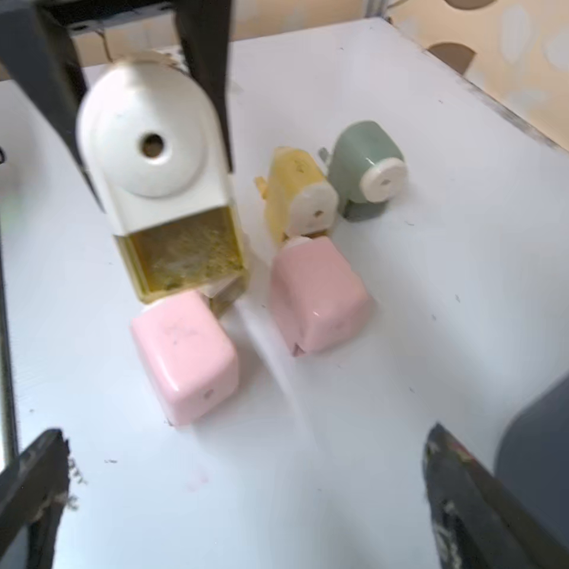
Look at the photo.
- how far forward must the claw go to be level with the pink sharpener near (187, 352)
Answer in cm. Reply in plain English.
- Around 13.3 cm to go.
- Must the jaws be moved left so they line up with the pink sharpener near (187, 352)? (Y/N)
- Y.
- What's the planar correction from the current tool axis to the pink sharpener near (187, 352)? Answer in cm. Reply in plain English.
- The gripper should go 4.0 cm to the left and 9.1 cm down.
